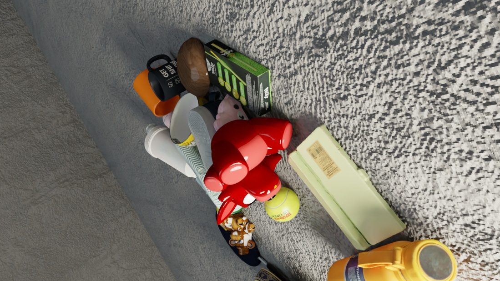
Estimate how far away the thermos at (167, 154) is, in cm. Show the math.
Edge pixels: (147, 125), (195, 177)
True size across the view ≈ 19.8 cm
Apparent size = √((195 - 147)² + (177 - 125)²) = 71 px
Focal length ≈ 420 px
Distance = focal length · true size / apparent size = 420 · 19.8 / 71 = 117.1 cm
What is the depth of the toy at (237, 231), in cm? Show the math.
Edge pixels: (225, 219), (254, 247)
True size across the view ≈ 10.6 cm
Apparent size = √((254 - 225)² + (247 - 219)²) = 40 px
Distance = focal length · true size / apparent size = 420 · 10.6 / 40 = 111.3 cm
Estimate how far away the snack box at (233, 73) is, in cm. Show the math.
Edge pixels: (204, 51), (271, 98)
True size across the view ≈ 14.2 cm
Apparent size = √((271 - 204)² + (98 - 51)²) = 82 px
Distance = focal length · true size / apparent size = 420 · 14.2 / 82 = 72.7 cm
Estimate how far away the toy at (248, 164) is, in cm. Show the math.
Edge pixels: (224, 124), (223, 221)
True size across the view ≈ 16.8 cm
Apparent size = √((224 - 223)² + (221 - 124)²) = 97 px
Distance = focal length · true size / apparent size = 420 · 16.8 / 97 = 72.7 cm
